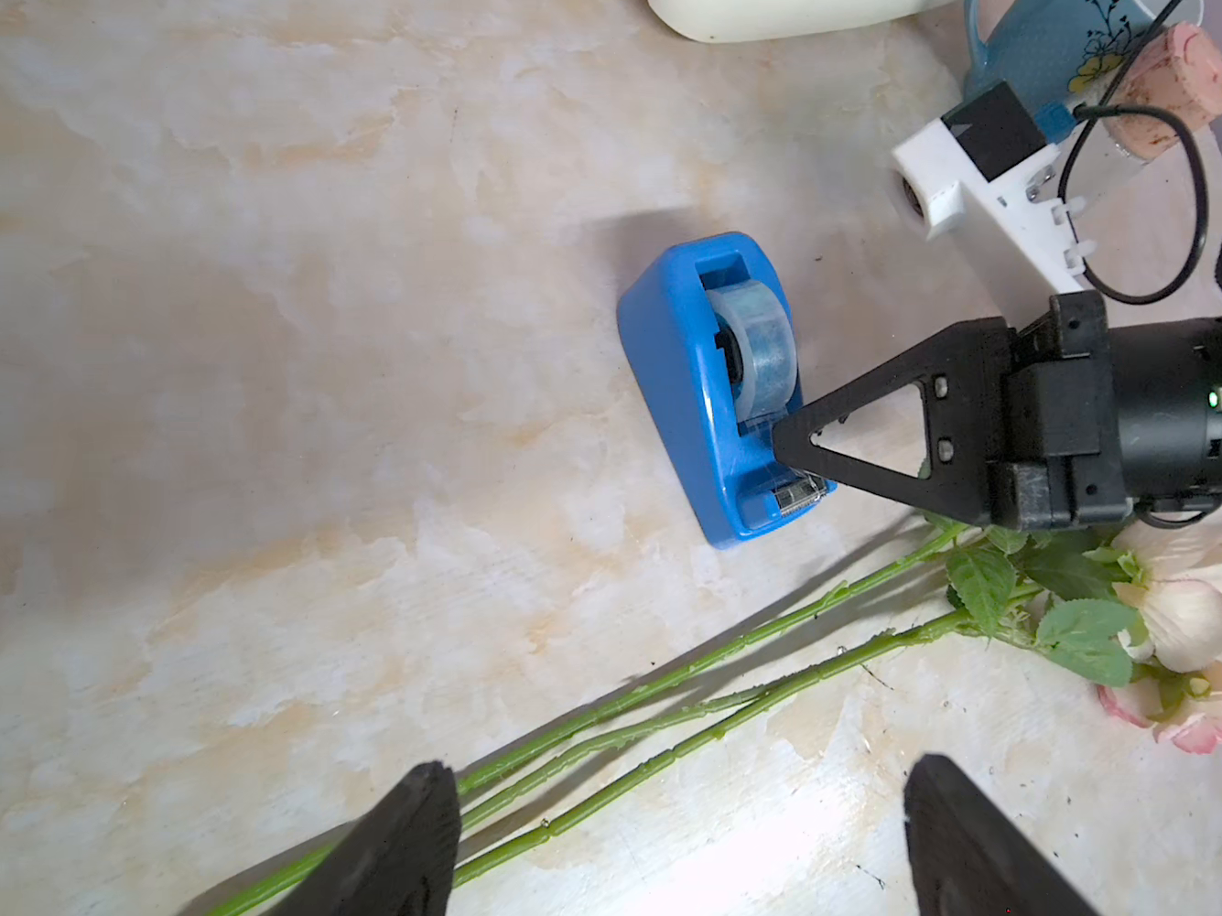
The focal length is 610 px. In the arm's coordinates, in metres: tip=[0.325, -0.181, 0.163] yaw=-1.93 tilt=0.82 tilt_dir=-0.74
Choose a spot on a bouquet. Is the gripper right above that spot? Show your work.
Bouquet: pixel (1187, 614)
Going straight down, the gripper lands at: (528, 705)
Error right in the picture ≈ 0.303 m
Error up in the picture ≈ 0.030 m
Picture right, in the arm's axes = (cos(yaw), sin(yaw)) = (cos(-1.93), sin(-1.93)) = (-0.352, -0.936)
Picture up, in the arm's axes = (-sin(yaw), cos(yaw)) = (0.936, -0.352)
Move = error right × picture right + error up × picture up = 0.303 × (-0.352, -0.936) + 0.030 × (0.936, -0.352) = (-0.079, -0.294) m
Target = tip + move = (0.325, -0.181) + (-0.079, -0.294) = (0.246, -0.475) m
Length of the move = √((-0.079)² + (-0.294)²) = 0.304 m
Lined up (within 0.02 m)? 0.304 ≥ 0.02, so no
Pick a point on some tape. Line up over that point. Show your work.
Tape: pixel (674, 370)
Going straight down, the gripper lands at: (528, 705)
Error right in the picture ≈ 0.046 m
Error up in the picture ≈ 0.120 m
Picture right, in the arm's axes = (cos(yaw), sin(yaw)) = (cos(-1.93), sin(-1.93)) = (-0.352, -0.936)
Picture up, in the arm's axes = (-sin(yaw), cos(yaw)) = (0.936, -0.352)
Move = error right × picture right + error up × picture up = 0.046 × (-0.352, -0.936) + 0.120 × (0.936, -0.352) = (0.096, -0.085) m
Target = tip + move = (0.325, -0.181) + (0.096, -0.085) = (0.421, -0.266) m
Length of the move = √(0.096² + (-0.085)²) = 0.128 m
Lined up to begin with (within 0.02 m)? 0.128 ≥ 0.02, so no
